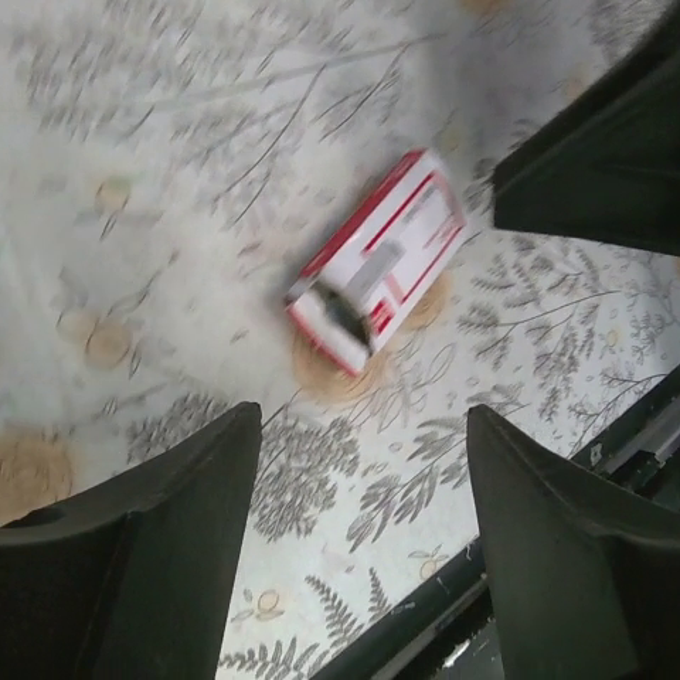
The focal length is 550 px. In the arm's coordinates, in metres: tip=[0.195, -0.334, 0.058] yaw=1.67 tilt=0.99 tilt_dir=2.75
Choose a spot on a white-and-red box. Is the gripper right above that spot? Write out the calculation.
White-and-red box: pixel (350, 298)
Going straight down, the gripper lands at: (280, 396)
Offset right in the picture ≈ 0.017 m
Offset up in the picture ≈ 0.033 m
Picture right, in the arm's axes = (cos(yaw), sin(yaw)) = (cos(1.67), sin(1.67)) = (-0.099, 0.995)
Picture up, in the arm's axes = (-sin(yaw), cos(yaw)) = (-0.995, -0.099)
Move = offset right × picture right + offset up × picture up = 0.017 × (-0.099, 0.995) + 0.033 × (-0.995, -0.099) = (-0.035, 0.014) m
Target = tip + move = (0.195, -0.334) + (-0.035, 0.014) = (0.160, -0.320) m
Distance to move = √((-0.035)² + 0.014²) = 0.038 m
Lined up (within 0.02 m)? 0.038 ≥ 0.02, so no
